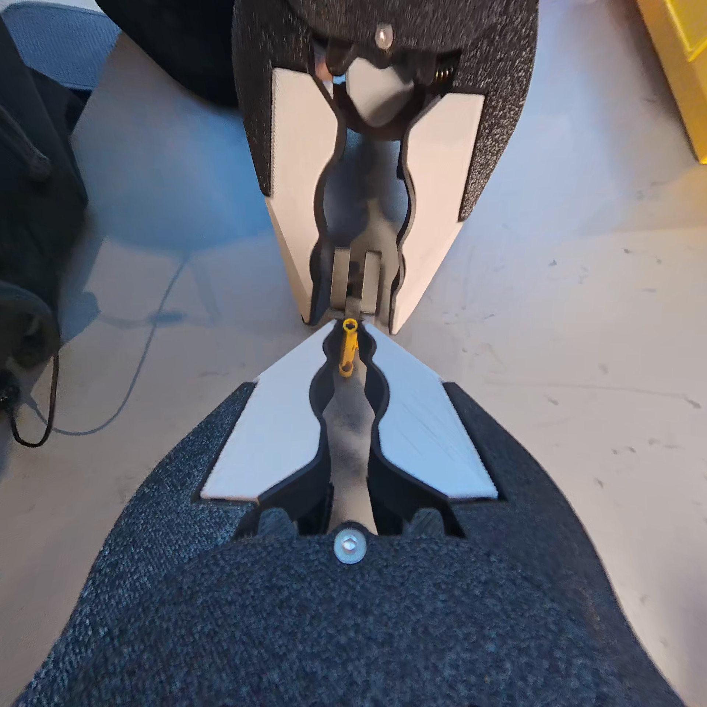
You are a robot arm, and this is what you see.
Prompt: distance from camera to point (38, 538)?
Response: 14.4 centimetres

Prompt: distance from camera to point (293, 397)?
Response: 8.9 centimetres

Prompt: distance from camera to point (506, 383)?
Response: 16.9 centimetres

Prompt: distance from camera to point (361, 41)?
Response: 9.4 centimetres

Prompt: distance from camera to point (335, 316)?
Response: 17.2 centimetres

Prompt: distance from camera to point (74, 355)?
Response: 16.2 centimetres

Prompt: i need the depth for point (646, 454)
Response: 16.4 centimetres

